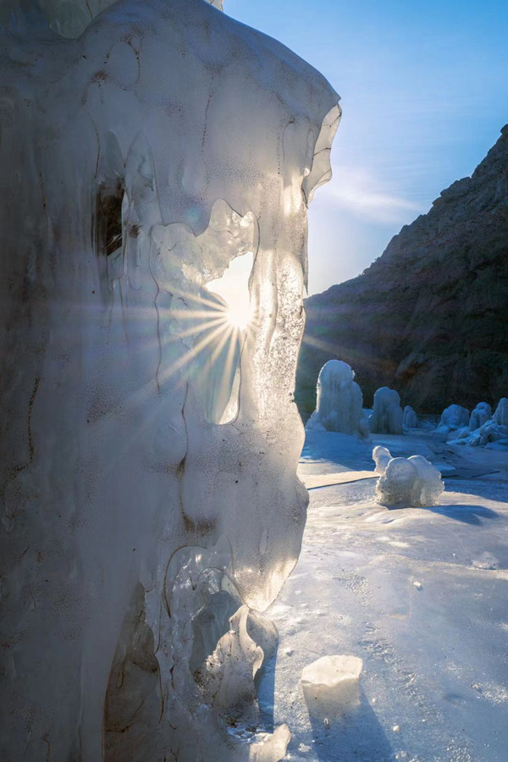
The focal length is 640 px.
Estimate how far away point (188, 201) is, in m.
3.159
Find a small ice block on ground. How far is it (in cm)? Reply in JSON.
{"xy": [334, 680], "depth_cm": 346.8}
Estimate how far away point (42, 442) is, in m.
3.058
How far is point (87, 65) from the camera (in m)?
3.104
